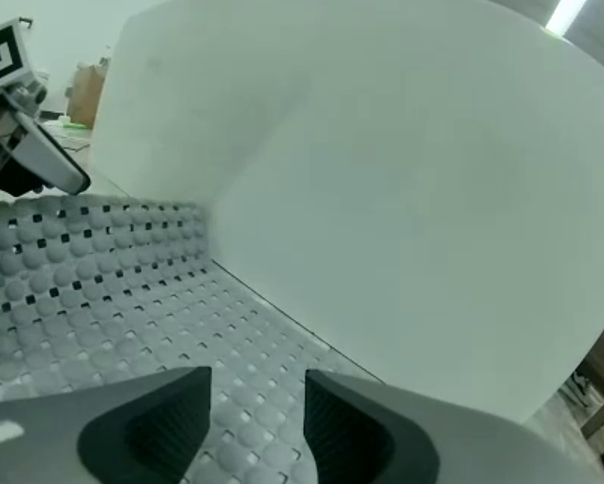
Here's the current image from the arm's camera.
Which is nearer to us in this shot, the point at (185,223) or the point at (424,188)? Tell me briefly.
Closer: the point at (424,188)
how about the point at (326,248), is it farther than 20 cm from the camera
Yes.
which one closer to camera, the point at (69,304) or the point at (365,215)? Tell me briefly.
Should be the point at (69,304).
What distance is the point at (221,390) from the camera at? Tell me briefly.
The point at (221,390) sits about 18.0 cm away.
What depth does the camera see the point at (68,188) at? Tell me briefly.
Around 15.4 cm.
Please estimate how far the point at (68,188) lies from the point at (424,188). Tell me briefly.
39.3 cm or so.
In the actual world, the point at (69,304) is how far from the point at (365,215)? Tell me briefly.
36.0 cm
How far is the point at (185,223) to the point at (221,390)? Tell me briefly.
Approximately 26.3 cm.
